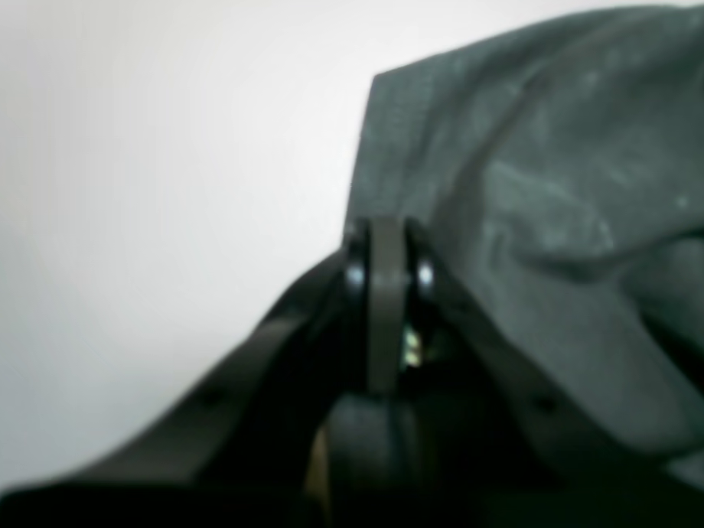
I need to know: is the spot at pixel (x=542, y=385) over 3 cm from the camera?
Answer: yes
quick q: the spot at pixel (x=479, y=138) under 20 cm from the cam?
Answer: yes
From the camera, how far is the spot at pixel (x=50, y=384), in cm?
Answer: about 13.1 cm
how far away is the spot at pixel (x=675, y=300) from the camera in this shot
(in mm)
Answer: about 107 mm
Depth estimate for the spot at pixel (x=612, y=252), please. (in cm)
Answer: about 10.8 cm
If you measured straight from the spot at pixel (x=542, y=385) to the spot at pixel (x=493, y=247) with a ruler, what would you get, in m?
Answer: about 0.052 m
